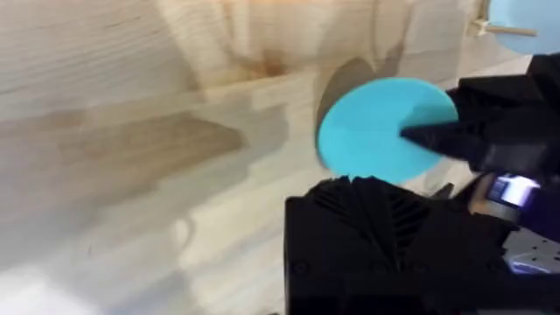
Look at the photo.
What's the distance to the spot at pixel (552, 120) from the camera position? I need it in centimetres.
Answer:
It's 21.9cm away.
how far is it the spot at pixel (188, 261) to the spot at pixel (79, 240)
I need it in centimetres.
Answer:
~8.4cm
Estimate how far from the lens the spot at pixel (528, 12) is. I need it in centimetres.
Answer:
37.4cm.
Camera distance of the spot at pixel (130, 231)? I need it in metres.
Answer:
About 0.193m from the camera.
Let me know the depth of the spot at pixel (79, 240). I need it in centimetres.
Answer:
The depth is 17.3cm.
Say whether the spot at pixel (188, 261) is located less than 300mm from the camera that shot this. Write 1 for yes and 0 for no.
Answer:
1
